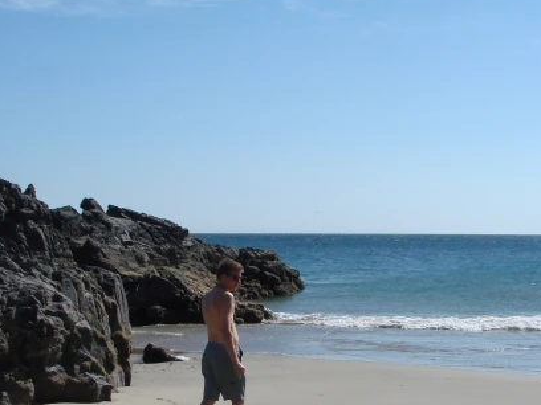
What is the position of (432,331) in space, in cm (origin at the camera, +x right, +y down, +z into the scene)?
(380, 303, 2108)

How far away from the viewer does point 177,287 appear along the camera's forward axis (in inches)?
1026

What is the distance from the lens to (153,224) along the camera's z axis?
127 feet

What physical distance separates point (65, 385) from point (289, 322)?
1676 centimetres

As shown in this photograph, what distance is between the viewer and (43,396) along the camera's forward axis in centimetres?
825

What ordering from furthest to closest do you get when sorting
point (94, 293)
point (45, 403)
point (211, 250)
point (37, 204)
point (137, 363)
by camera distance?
1. point (211, 250)
2. point (37, 204)
3. point (137, 363)
4. point (94, 293)
5. point (45, 403)

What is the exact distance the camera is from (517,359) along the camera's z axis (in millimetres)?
15206

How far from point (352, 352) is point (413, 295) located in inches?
686

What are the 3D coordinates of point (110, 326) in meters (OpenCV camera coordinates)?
(-2.03, 1.57, 11.27)

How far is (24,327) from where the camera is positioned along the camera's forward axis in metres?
8.33

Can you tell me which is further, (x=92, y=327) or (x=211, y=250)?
(x=211, y=250)

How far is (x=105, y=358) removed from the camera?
976 centimetres

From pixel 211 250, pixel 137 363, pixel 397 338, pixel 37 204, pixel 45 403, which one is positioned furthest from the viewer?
pixel 211 250

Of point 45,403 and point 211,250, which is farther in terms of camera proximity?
point 211,250

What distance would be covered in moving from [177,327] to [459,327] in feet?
24.7

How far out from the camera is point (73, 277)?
34.3ft

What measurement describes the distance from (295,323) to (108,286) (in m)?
12.3

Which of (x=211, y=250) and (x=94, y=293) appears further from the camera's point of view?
(x=211, y=250)

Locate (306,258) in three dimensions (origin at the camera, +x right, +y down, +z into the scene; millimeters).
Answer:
(2954, 4585, 73064)

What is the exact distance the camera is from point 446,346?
17584 millimetres

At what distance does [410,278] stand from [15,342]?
36689mm

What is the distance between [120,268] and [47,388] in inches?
876

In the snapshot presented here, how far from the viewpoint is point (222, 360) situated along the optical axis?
6517 millimetres
